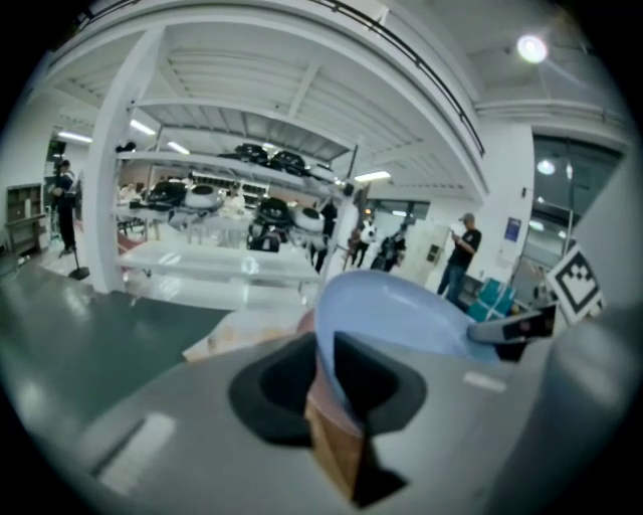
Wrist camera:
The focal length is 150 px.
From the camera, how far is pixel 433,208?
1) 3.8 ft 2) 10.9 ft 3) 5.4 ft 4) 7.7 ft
2
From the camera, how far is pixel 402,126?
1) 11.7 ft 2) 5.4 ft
2
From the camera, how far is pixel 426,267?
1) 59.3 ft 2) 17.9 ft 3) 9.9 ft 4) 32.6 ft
3
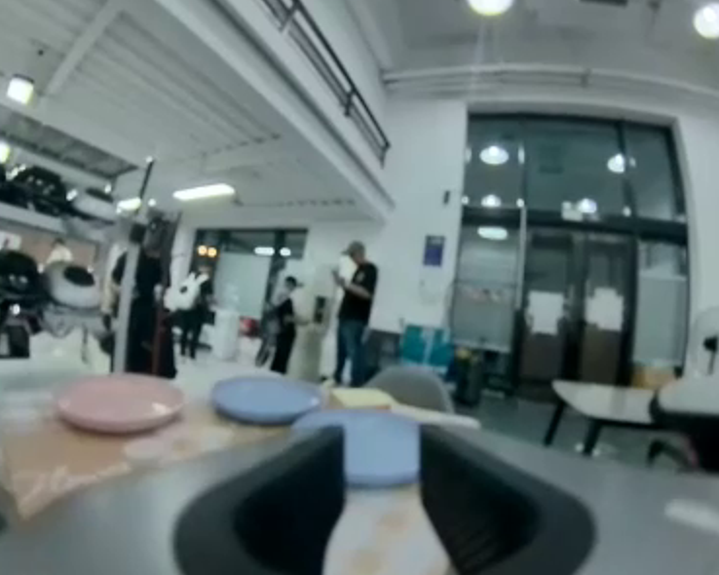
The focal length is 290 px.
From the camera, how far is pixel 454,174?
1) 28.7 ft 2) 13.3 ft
2
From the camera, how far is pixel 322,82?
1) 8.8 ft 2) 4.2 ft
1
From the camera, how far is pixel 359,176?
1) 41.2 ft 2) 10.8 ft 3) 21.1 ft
2
